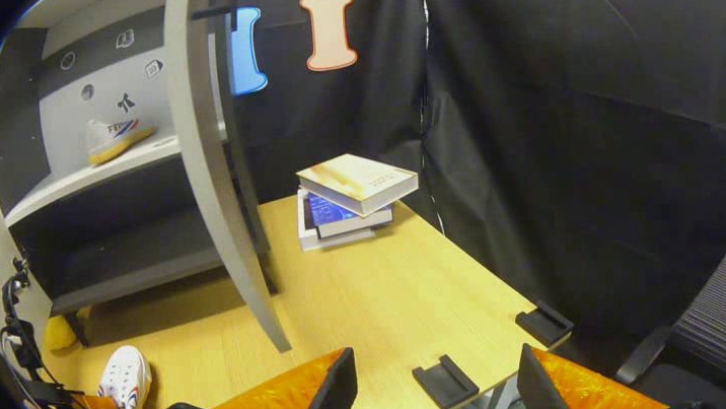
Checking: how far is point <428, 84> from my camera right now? about 96.8 centimeters
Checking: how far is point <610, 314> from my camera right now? about 57.8 centimeters
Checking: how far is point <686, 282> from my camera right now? about 38.9 centimeters
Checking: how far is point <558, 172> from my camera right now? about 63.5 centimeters
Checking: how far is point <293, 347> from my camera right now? about 43.1 centimeters
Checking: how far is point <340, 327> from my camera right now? about 46.7 centimeters
